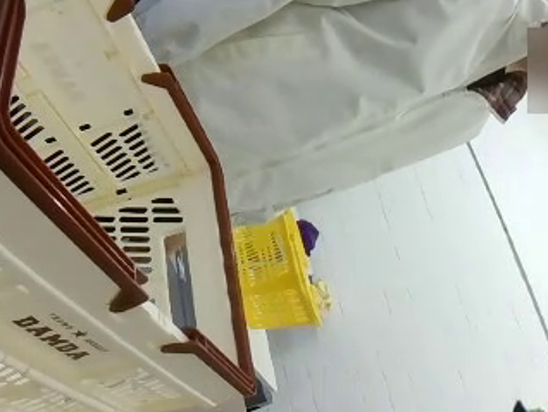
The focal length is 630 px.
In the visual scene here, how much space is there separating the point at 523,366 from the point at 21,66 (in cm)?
455.5

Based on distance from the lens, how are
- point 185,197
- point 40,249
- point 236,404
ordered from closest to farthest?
point 40,249
point 185,197
point 236,404

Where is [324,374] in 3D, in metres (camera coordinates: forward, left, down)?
(4.695, -0.389, 1.303)

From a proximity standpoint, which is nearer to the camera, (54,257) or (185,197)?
(54,257)

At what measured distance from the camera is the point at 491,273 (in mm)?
4718

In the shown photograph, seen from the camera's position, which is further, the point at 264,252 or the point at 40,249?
the point at 264,252

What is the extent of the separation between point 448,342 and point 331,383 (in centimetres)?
96.1

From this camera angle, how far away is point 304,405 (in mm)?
4628

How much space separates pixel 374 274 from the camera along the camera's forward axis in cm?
496.9

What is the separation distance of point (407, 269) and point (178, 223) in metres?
4.484

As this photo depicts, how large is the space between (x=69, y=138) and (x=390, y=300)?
14.737 ft

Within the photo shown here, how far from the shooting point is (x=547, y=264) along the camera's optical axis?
15.148 feet

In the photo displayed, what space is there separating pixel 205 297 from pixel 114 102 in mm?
193

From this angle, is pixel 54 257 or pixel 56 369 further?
pixel 56 369

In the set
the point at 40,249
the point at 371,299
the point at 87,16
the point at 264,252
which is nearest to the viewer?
the point at 40,249

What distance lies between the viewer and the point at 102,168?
2.001 feet

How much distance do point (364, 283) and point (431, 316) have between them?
2.004 feet

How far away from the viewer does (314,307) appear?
62.60 inches

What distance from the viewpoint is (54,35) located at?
18.14 inches

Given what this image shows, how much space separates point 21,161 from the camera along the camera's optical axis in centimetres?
22.4

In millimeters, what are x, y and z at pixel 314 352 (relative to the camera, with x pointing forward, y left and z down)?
(4802, -315, 1148)

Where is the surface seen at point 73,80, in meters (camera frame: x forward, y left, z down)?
(0.505, 0.170, -0.108)

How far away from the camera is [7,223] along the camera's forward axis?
24.8 centimetres
